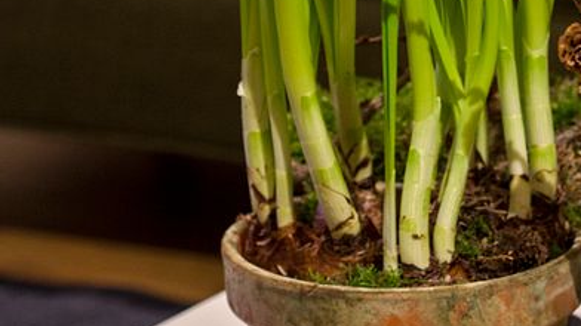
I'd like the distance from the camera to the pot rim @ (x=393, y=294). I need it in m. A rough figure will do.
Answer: 1.2 m
